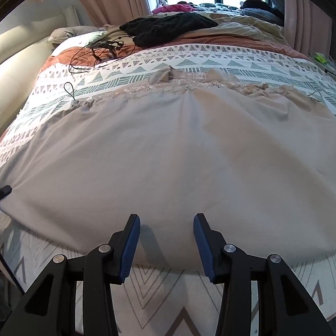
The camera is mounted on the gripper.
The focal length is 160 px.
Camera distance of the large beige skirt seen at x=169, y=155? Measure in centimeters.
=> Approximately 17.9 cm
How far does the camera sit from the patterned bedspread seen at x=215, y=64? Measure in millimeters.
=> Approximately 414 mm
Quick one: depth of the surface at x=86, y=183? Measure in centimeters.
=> Approximately 17.2 cm
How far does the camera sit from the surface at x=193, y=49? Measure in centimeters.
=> Approximately 52.5 cm
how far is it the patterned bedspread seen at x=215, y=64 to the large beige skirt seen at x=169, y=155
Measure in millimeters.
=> Approximately 422 mm
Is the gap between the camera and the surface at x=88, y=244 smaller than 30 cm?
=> Yes
